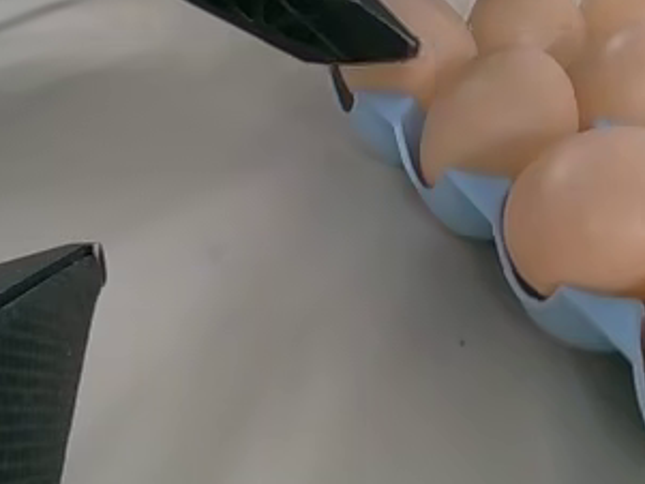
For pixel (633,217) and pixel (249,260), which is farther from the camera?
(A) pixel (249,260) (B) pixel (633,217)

(A)

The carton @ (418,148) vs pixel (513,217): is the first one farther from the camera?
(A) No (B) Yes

(B)

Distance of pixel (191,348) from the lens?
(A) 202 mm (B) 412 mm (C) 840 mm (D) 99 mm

(A)

